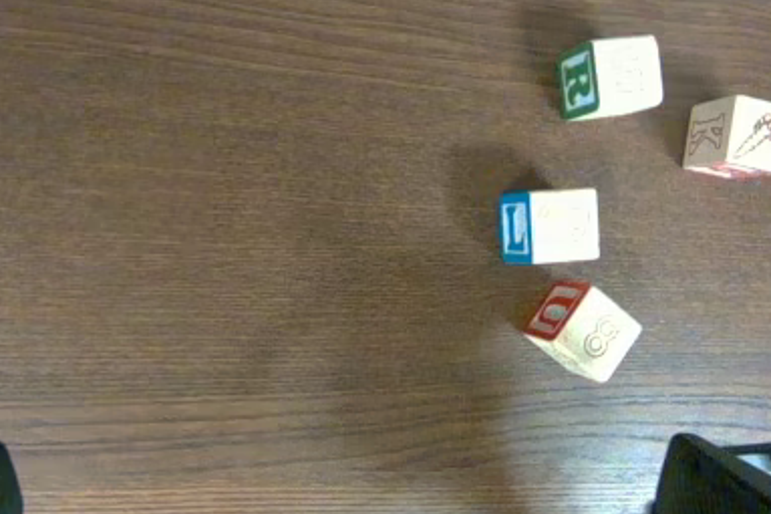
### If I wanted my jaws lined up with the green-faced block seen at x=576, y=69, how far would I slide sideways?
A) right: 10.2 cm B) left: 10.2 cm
A

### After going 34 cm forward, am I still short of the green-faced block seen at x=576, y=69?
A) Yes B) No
B

